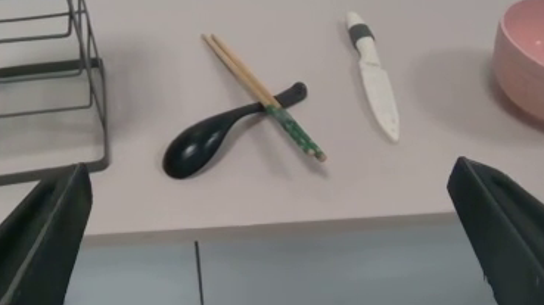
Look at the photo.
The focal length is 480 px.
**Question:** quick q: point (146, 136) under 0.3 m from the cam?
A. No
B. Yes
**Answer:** A

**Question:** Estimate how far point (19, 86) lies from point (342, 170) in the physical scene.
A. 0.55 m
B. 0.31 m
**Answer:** B

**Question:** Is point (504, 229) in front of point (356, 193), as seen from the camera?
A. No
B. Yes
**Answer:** B

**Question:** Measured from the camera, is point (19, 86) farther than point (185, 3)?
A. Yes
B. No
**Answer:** B

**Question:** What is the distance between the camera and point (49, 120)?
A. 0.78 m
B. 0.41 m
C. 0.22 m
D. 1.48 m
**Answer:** B

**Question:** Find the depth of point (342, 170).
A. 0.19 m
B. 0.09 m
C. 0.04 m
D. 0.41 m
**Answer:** D

